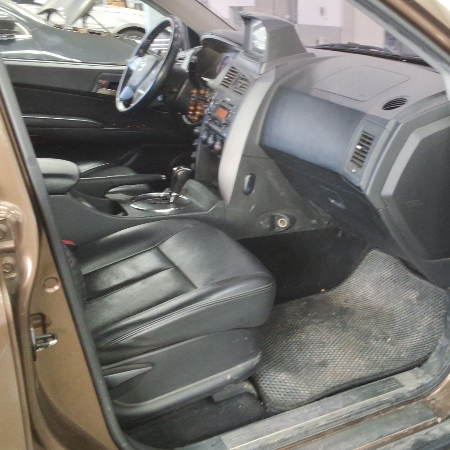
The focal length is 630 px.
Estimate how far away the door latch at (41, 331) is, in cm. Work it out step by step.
Edge pixels: (30, 315), (47, 347)
Actual size: about 6.5 cm
Size in the image = sqrt((47 - 30)^2 + (347 - 315)^2) = 36 px
Distance = focal length * actual size / size in the image = 630 * 6.5 / 36 = 113.8 cm
